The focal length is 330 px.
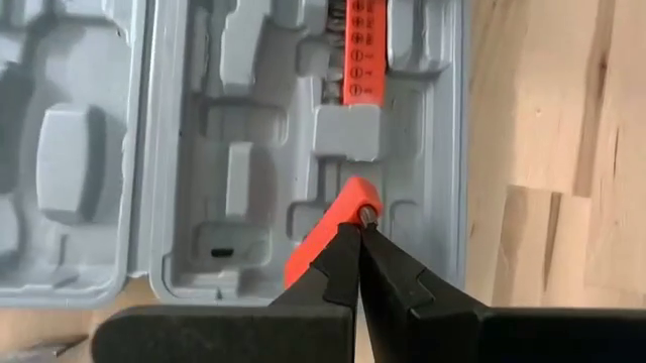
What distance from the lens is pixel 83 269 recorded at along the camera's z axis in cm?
13.8

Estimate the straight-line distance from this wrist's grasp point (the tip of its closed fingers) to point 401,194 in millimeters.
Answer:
44

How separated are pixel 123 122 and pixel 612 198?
233 millimetres

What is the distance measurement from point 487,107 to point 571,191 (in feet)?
0.194

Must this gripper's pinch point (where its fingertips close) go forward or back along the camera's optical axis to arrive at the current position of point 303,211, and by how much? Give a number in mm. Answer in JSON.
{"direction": "forward", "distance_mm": 32}

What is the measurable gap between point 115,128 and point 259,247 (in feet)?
0.267

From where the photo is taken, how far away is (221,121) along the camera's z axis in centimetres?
14.1

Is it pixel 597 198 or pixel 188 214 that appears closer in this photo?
pixel 188 214

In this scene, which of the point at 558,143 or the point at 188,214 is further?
the point at 558,143

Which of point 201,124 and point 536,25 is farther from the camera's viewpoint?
point 536,25

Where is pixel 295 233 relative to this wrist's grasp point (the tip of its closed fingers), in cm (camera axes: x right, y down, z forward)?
(-2.3, 0.2, 3.0)

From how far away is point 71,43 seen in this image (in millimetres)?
141

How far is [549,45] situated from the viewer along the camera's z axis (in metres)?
0.162

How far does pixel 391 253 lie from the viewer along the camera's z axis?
8.3cm

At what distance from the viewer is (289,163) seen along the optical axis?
144mm

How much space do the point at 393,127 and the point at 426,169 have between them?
2.4 cm

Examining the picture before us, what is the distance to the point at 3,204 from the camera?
0.137 meters

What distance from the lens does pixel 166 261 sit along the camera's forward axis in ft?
0.404

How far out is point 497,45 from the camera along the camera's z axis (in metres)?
0.161

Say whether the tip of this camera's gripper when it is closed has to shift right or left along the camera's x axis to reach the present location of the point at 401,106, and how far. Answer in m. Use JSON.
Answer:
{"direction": "right", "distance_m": 0.024}

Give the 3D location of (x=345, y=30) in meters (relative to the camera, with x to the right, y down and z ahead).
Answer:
(0.009, -0.069, 0.145)

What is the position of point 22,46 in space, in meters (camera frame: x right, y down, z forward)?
(-0.129, -0.059, 0.138)

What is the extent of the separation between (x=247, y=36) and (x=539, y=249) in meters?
0.169

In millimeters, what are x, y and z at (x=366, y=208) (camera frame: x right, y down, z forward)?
(13, 7, 102)

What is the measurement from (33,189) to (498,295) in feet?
0.700
